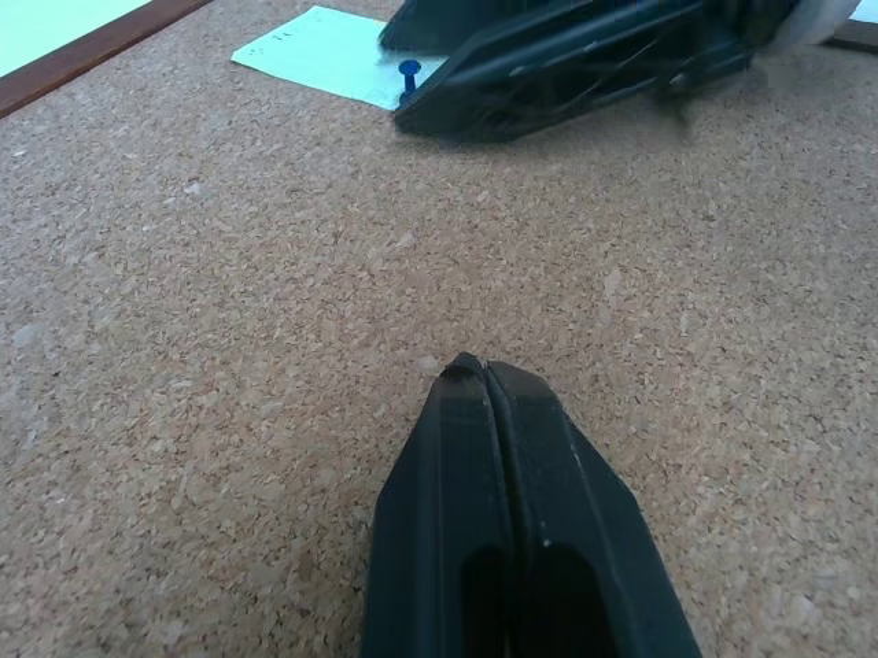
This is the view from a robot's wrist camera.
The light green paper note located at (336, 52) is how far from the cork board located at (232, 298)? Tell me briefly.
roughly 113 mm
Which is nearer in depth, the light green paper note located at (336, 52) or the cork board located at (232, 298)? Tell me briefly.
That's the cork board.
